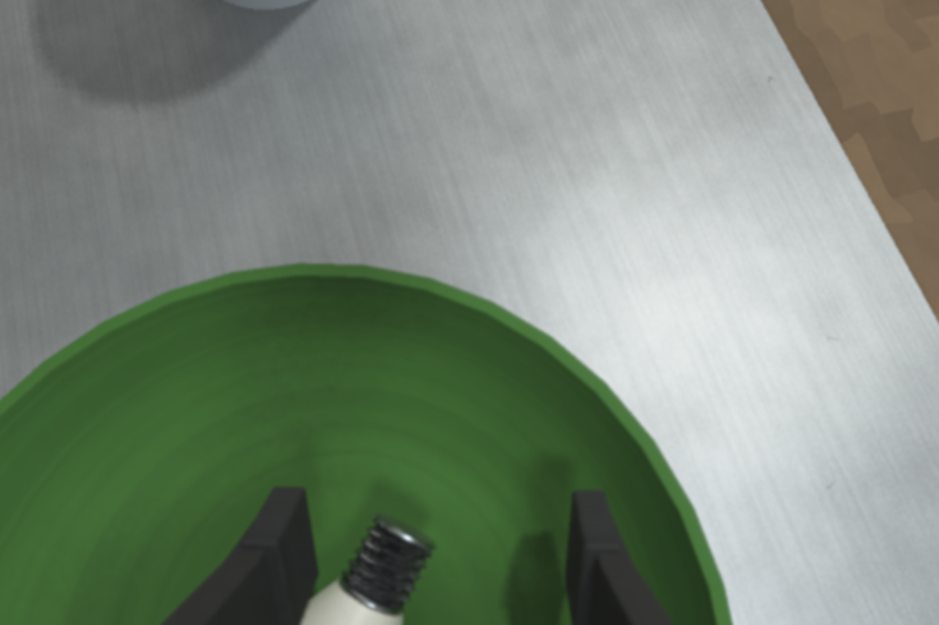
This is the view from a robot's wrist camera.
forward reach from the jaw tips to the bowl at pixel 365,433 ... 37mm
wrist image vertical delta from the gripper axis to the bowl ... up: 2mm
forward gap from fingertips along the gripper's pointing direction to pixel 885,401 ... 45mm
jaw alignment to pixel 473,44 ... right: 4mm / up: 101mm
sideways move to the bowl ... left: 23mm
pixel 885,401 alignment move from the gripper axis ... right: 120mm / up: 7mm
